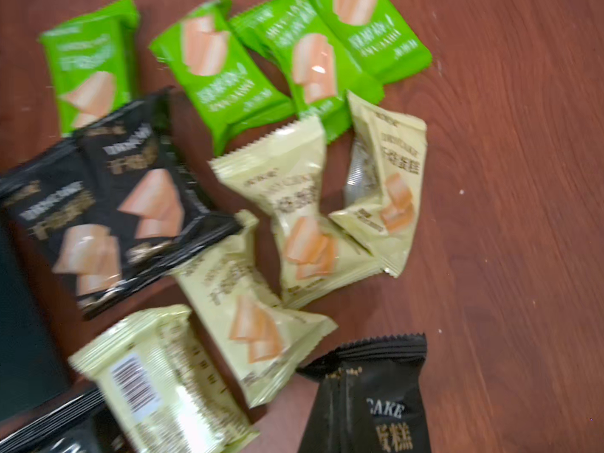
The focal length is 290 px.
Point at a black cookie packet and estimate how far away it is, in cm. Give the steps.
Position in the image: (106, 199)
Edges: (71, 137), (155, 279)
Apparent span = √((155 - 71)² + (279 - 137)²) = 165 px
Real span ≈ 7.7 cm
Depth = focal length · real span / apparent span = 290 · 7.7 / 165 = 13.5 cm
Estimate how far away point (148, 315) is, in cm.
13.8
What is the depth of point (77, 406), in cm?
13.5
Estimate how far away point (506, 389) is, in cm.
15.7
